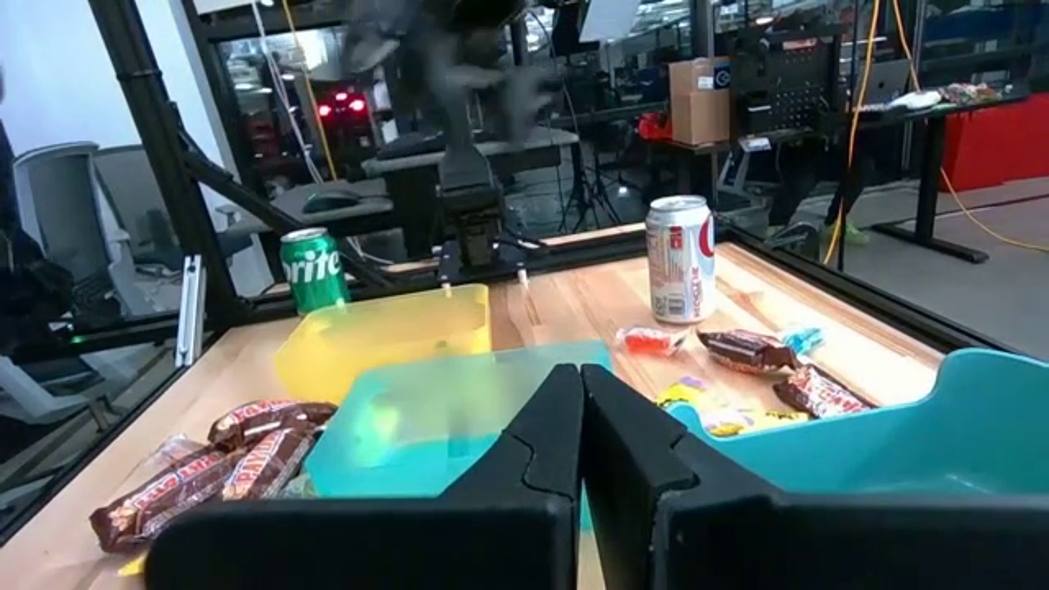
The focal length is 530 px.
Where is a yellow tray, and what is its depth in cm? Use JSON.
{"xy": [354, 336], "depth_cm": 55.5}
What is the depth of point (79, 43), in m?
2.664
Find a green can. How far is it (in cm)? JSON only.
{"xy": [312, 261], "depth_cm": 62.5}
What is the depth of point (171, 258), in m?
2.932
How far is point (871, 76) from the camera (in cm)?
244.1
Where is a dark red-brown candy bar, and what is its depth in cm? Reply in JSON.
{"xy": [128, 521], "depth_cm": 33.1}
